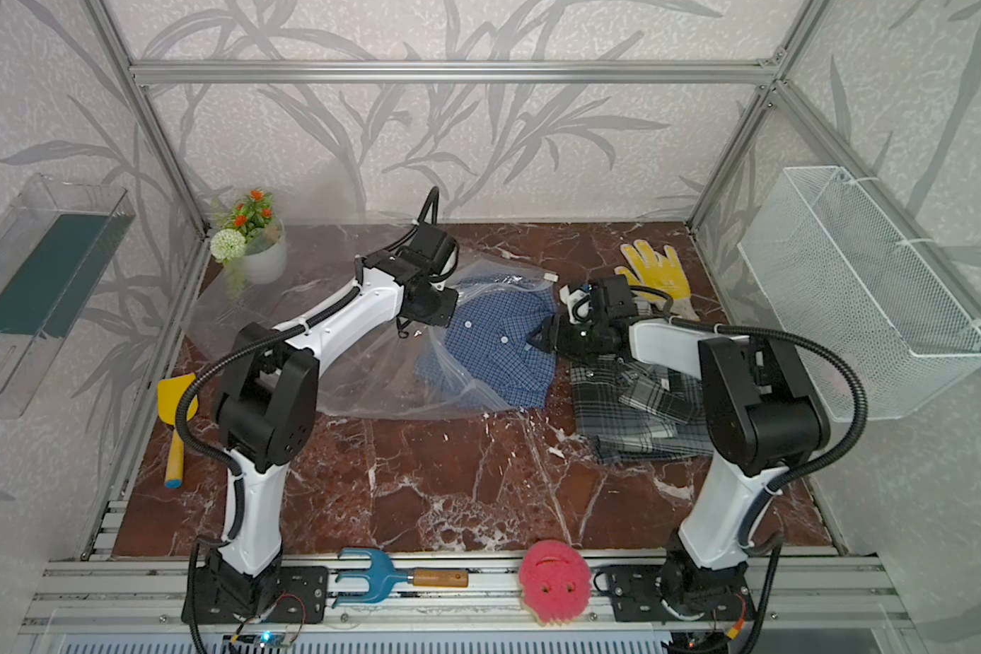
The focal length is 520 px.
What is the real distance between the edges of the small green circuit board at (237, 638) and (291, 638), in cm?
7.5
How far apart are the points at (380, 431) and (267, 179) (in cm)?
62.0
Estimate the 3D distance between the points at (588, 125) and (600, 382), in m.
0.522
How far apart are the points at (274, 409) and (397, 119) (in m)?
0.712
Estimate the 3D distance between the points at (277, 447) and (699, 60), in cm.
97.3
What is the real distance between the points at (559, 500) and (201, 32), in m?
1.002
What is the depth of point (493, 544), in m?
0.797
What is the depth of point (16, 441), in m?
0.727
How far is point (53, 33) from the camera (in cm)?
79.7
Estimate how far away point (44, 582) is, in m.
0.768
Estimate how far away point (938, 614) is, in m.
0.695
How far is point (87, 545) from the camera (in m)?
0.835
